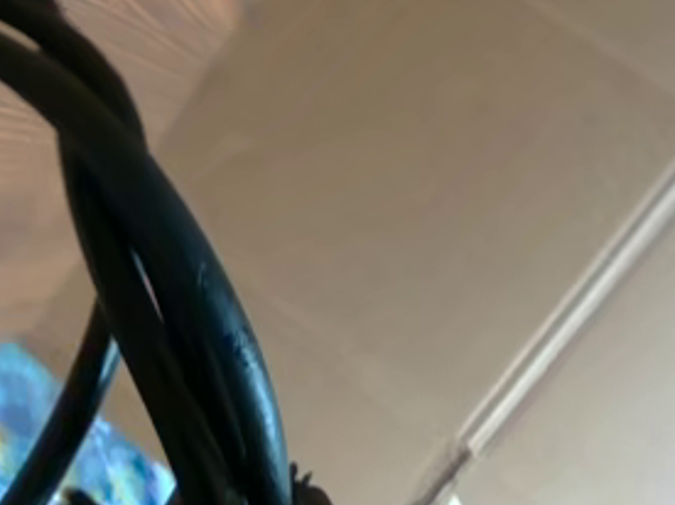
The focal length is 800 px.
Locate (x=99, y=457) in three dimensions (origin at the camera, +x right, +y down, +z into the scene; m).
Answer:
(-0.264, 0.226, 0.864)

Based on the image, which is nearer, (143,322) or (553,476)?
(143,322)

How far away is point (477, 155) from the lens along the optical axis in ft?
2.530

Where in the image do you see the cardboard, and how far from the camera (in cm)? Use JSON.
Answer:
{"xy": [585, 163], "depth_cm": 75.9}

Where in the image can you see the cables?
[190,324]

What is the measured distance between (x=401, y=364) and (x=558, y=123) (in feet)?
0.895

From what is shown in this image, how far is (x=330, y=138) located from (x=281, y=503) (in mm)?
721

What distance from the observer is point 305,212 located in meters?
0.798

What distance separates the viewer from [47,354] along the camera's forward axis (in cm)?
84.7

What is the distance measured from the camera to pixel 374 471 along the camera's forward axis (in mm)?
809

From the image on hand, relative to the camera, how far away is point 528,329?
2.552ft

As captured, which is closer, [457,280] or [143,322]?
[143,322]

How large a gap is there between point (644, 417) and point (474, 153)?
29.2 centimetres

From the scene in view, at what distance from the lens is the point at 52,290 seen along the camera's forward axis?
2.683ft

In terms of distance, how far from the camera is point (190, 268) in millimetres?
80

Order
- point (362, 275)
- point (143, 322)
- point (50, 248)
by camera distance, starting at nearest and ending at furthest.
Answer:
point (143, 322) → point (50, 248) → point (362, 275)

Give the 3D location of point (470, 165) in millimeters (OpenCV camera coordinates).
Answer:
(124, -83, 773)

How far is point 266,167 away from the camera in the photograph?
80.0 cm

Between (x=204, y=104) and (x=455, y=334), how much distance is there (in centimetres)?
33.9
